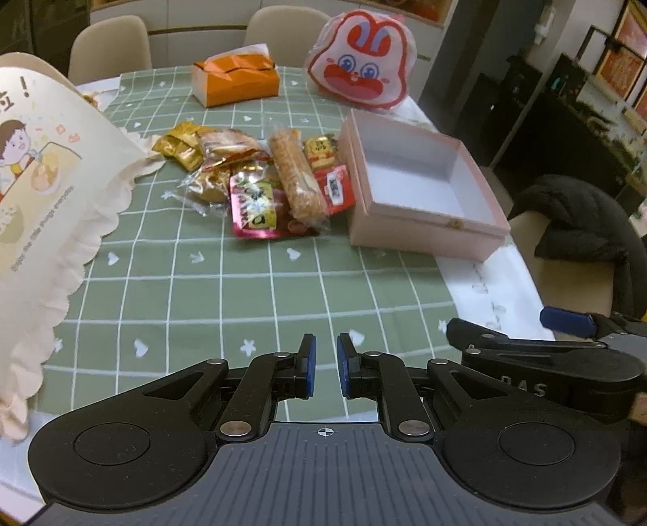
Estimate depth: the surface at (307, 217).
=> 31 cm
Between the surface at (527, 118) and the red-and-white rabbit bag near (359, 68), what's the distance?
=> 206 cm
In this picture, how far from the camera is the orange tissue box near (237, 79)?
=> 45 cm
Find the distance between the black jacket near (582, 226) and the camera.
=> 49 cm
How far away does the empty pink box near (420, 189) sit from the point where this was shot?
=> 43 cm
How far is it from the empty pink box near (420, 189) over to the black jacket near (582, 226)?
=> 44 cm
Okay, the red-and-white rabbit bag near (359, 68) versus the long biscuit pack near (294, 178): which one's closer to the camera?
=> The long biscuit pack
